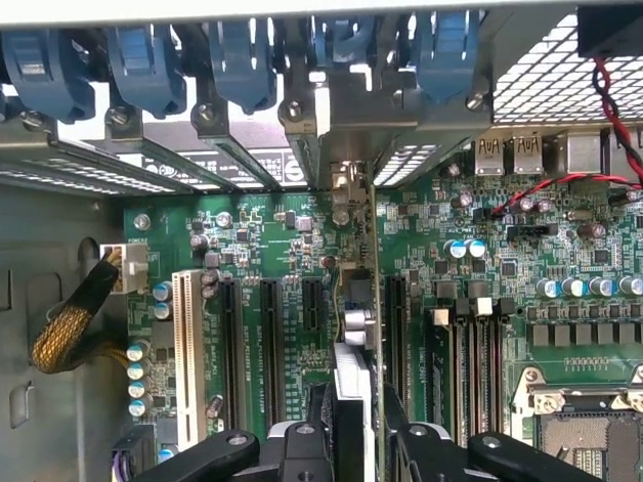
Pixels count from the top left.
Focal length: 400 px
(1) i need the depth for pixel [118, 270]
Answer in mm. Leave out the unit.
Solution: 166
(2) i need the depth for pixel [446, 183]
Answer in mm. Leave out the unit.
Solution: 201
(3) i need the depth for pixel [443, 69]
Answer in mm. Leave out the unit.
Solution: 78
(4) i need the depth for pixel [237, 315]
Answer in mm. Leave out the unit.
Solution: 202
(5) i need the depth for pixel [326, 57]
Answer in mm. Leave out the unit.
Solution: 88
